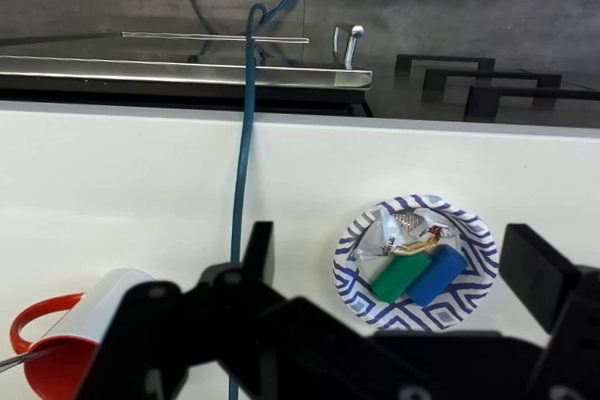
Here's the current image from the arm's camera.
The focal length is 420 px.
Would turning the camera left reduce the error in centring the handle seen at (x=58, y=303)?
yes

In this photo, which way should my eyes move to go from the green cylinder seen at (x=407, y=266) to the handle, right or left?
left

